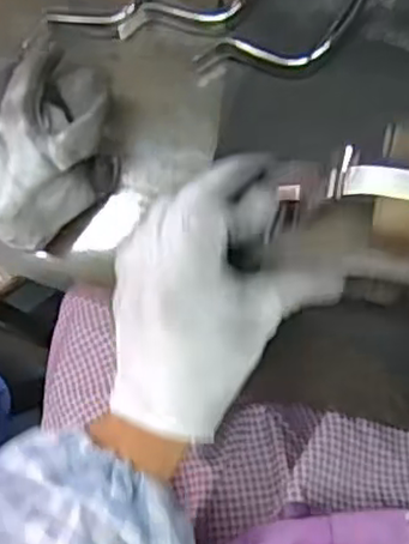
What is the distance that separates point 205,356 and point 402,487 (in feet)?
0.64

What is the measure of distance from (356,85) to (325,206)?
11.2cm

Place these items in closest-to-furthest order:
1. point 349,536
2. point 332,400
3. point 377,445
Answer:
point 349,536 < point 332,400 < point 377,445

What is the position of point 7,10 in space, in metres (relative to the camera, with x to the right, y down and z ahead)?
(-0.112, -0.147, 0.472)

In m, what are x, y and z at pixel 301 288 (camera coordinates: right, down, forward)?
(0.046, 0.008, 0.379)

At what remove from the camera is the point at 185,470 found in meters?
0.48

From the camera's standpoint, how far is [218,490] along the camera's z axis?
1.613 ft

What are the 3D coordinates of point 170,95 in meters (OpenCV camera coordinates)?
(-0.019, -0.097, 0.457)

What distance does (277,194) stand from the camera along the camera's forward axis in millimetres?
394

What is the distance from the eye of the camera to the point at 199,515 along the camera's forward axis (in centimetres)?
48.1

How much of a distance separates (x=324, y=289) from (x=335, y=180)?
0.05 meters

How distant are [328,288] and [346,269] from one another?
13 millimetres

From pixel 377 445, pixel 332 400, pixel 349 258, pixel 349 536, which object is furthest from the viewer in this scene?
pixel 377 445

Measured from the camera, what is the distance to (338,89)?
17.44 inches

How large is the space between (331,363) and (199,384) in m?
0.10

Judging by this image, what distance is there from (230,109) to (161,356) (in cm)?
16.0

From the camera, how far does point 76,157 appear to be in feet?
1.34

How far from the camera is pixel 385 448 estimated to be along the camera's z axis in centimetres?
50.3

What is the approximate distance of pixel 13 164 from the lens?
15.88 inches

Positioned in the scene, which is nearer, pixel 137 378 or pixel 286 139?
pixel 137 378

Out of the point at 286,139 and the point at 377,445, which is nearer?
the point at 286,139

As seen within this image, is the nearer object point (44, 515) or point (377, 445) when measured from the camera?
point (44, 515)

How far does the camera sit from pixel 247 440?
0.52 meters
